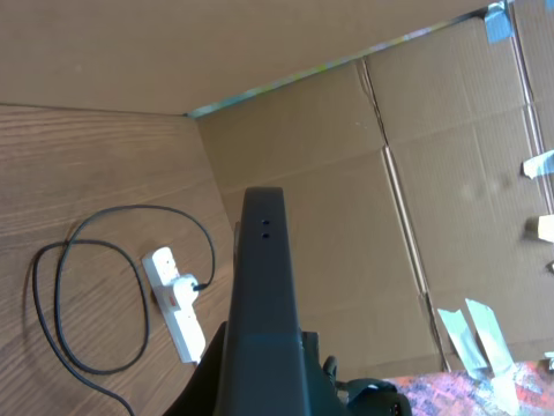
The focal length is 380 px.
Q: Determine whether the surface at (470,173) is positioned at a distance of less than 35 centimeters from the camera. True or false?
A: False
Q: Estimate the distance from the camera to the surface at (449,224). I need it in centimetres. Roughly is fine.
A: 90 centimeters
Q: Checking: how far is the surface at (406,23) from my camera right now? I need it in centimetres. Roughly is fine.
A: 72 centimeters
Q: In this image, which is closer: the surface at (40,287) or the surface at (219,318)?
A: The surface at (40,287)
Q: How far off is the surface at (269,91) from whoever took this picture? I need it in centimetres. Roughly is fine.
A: 93 centimeters
